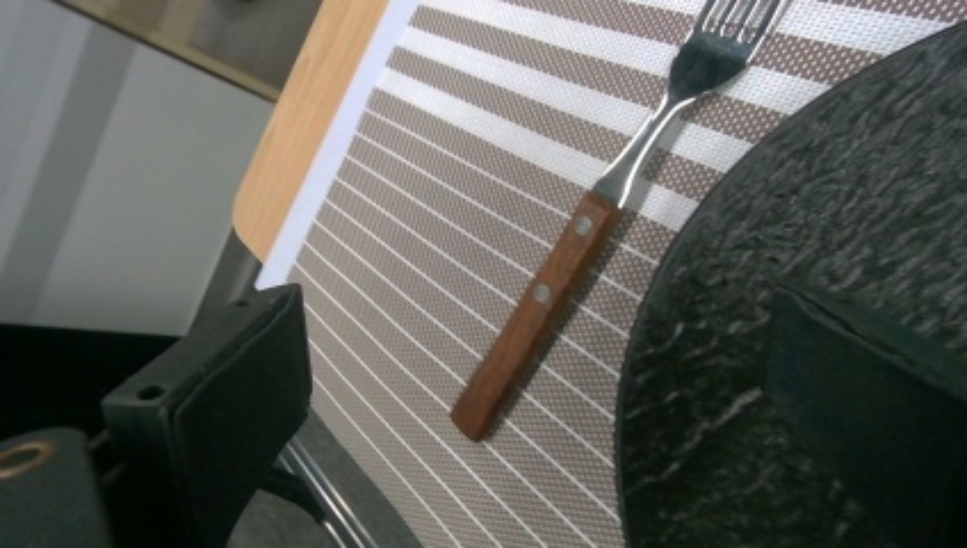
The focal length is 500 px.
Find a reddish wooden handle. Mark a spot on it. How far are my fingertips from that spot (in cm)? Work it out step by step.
Where the fingertips would meet: pixel (526, 307), depth ≈ 11.4 cm
Reddish wooden handle: pixel (582, 240), depth ≈ 16.3 cm
Ahead = object depth - fingertip depth = 16.3 - 11.4 = 4.9 cm
Right of the fingertips ≈ 2.3 cm
Down from the fingertips ≈ -1.8 cm
Distance = sqrt(ahead^2 + right^2 + down^2) = sqrt(4.9^2 + 2.3^2 + (-1.8)^2) = 5.7 cm
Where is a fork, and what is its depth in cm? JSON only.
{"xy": [737, 21], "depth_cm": 15.9}
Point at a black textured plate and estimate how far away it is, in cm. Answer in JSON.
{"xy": [833, 213], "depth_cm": 12.3}
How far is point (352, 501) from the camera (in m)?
0.222
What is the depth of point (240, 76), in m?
1.189
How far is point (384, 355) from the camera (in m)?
0.223
